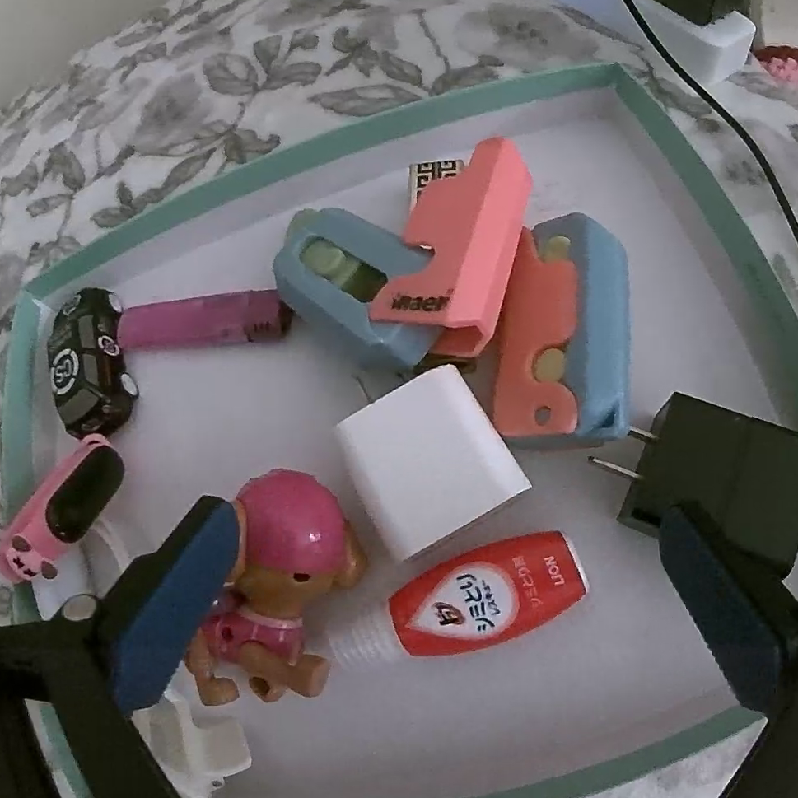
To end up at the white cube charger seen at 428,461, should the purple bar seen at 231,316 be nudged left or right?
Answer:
Right.
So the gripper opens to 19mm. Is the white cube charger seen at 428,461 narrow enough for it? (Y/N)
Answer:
N.
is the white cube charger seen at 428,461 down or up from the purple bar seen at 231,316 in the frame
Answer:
Down.
